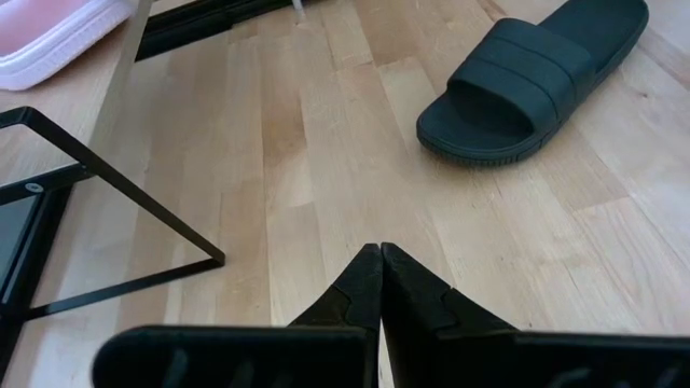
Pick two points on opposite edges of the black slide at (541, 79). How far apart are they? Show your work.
Real span ≈ 9.4 cm
Edges: (489, 32), (574, 110)
Apparent span = √((574 - 489)² + (110 - 32)²) = 115 px
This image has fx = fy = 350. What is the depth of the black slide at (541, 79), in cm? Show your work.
Distance from the camera = focal length × real span / apparent span = 350 × 9.4 / 115 = 28.6 cm
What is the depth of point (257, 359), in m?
0.03
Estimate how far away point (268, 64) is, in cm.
45.1
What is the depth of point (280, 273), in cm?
28.4
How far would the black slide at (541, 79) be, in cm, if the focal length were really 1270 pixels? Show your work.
Distance from the camera = focal length × real span / apparent span = 1270 × 9.4 / 115 = 103.8 cm
